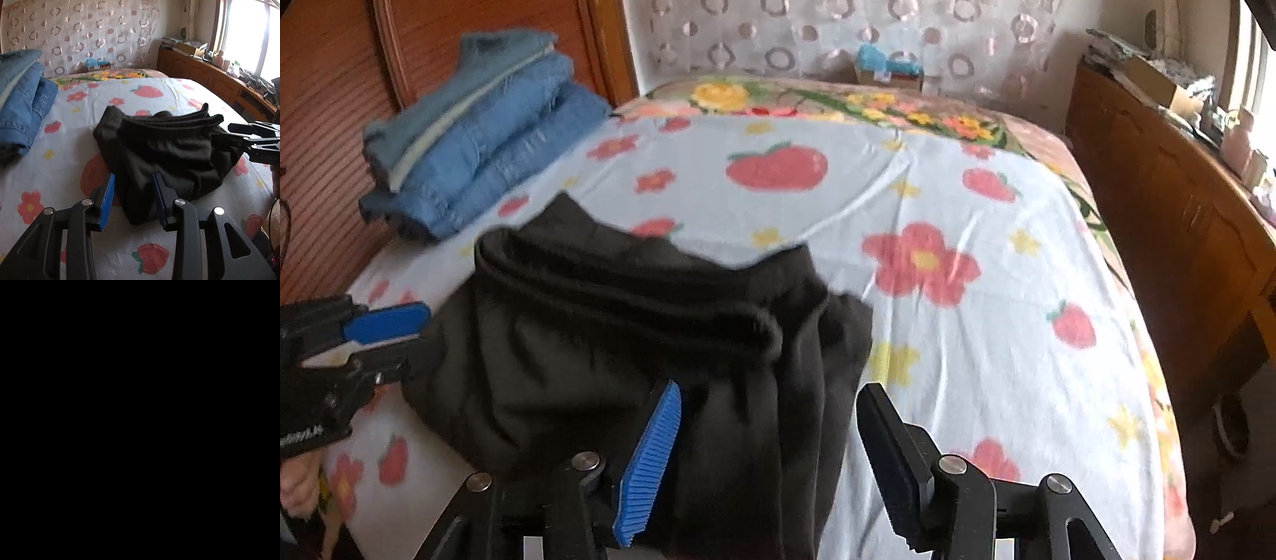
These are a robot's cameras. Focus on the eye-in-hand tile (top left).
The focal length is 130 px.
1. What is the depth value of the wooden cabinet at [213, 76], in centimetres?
116.4 cm
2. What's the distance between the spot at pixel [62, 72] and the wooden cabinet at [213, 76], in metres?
1.952 m
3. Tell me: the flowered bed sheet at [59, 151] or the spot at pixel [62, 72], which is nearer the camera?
the flowered bed sheet at [59, 151]
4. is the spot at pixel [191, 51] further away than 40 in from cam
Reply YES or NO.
YES
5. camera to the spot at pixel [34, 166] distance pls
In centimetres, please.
13.7 cm
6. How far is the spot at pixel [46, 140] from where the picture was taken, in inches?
6.8 in
